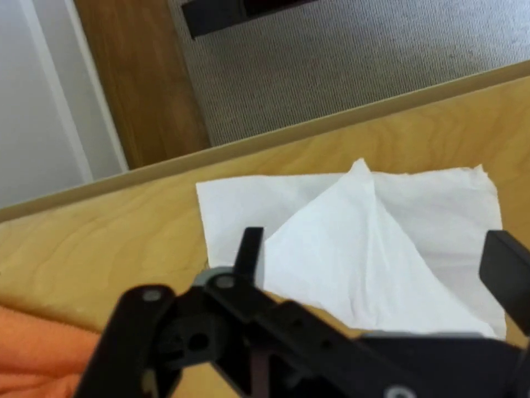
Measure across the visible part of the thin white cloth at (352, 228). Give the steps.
True span ≈ 12.2 cm
Edges: (347, 325), (356, 161)
Apparent span = √((356 - 347)² + (325 - 161)²) = 164 px
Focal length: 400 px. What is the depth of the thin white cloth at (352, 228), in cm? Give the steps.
Depth = focal length · true span / apparent span = 400 · 12.2 / 164 = 29.8 cm
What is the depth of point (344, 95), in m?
1.011
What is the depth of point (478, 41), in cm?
97.4
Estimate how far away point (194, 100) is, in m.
1.027
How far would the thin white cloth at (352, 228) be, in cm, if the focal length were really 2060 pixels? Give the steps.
Depth = focal length · true span / apparent span = 2060 · 12.2 / 164 = 153.2 cm
